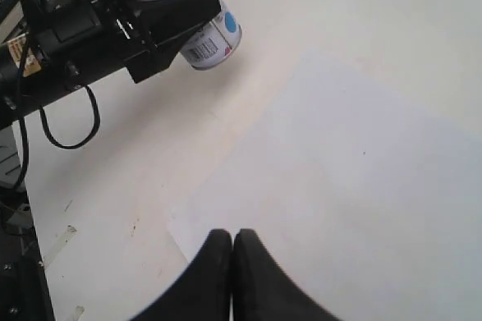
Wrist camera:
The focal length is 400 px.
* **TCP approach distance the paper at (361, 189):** 19.0 centimeters
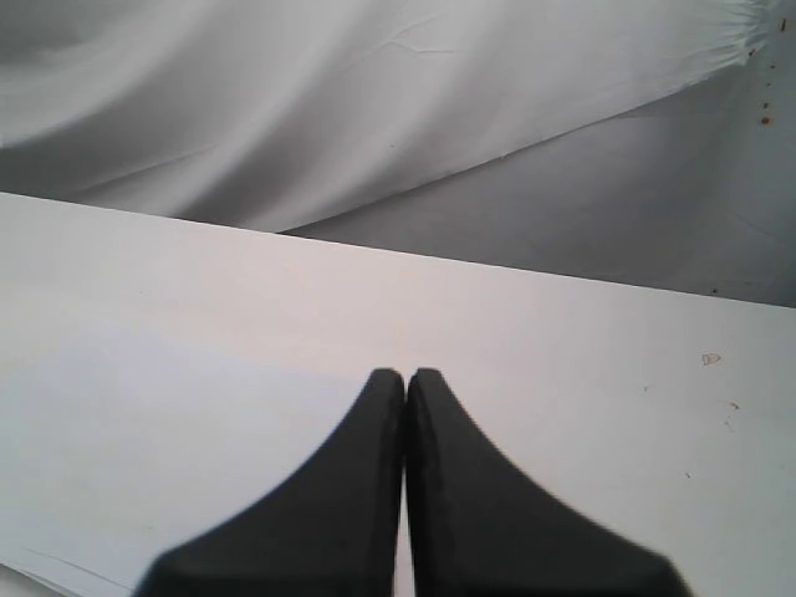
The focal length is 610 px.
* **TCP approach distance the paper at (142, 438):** 29.0 centimeters
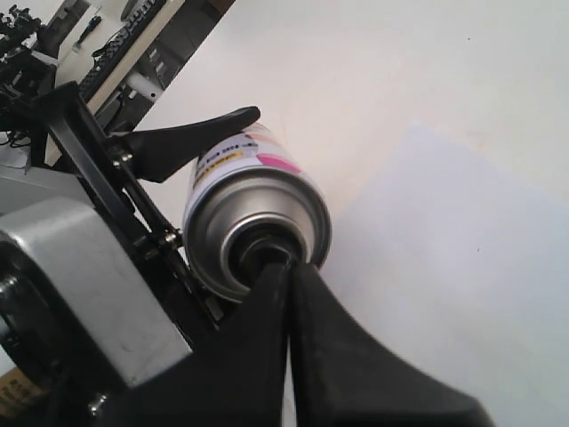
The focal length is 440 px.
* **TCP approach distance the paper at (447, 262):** 17.2 centimeters
